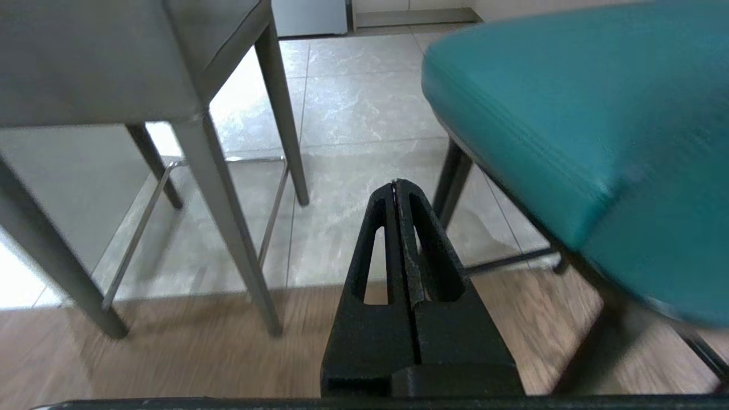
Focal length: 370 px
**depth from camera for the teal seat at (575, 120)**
0.259 metres from the camera.

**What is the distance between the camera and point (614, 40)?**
Around 0.351 metres.

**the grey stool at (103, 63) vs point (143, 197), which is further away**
Point (143, 197).

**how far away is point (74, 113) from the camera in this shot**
That's 0.423 metres.

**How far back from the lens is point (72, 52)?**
Roughly 0.371 metres from the viewpoint.

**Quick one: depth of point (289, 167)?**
I'd say 0.980 metres.

